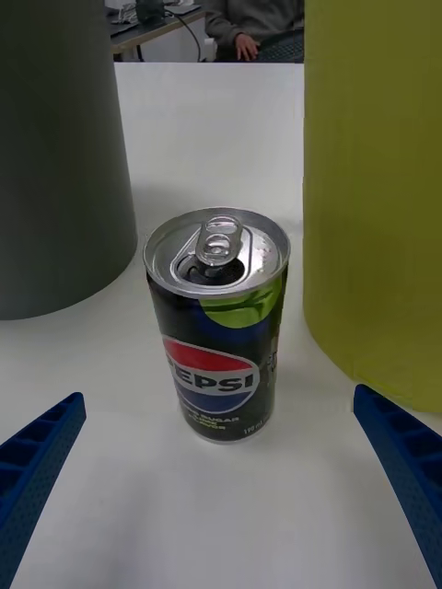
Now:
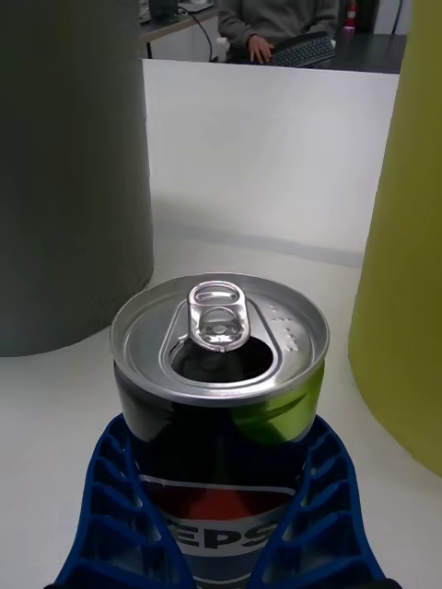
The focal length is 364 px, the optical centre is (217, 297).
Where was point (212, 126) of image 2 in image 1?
[195, 120]
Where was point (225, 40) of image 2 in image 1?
[212, 40]
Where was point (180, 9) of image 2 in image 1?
[166, 12]
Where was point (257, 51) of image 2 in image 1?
[244, 50]
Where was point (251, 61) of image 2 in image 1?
[238, 59]
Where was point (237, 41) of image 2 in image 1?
[224, 41]
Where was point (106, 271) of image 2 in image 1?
[97, 240]
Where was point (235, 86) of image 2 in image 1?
[218, 82]
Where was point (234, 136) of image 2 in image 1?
[216, 128]
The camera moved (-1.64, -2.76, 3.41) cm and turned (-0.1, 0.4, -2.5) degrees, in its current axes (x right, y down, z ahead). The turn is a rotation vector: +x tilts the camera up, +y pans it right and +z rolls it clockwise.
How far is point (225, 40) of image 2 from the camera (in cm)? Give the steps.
Match in image 1: (212, 40)
Lens distortion: too large to triangulate
Estimated depth ≈ 161.6 cm
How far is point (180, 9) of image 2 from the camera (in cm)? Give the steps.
Match in image 1: (166, 12)
Lens distortion: too large to triangulate
Estimated depth ≈ 156.8 cm
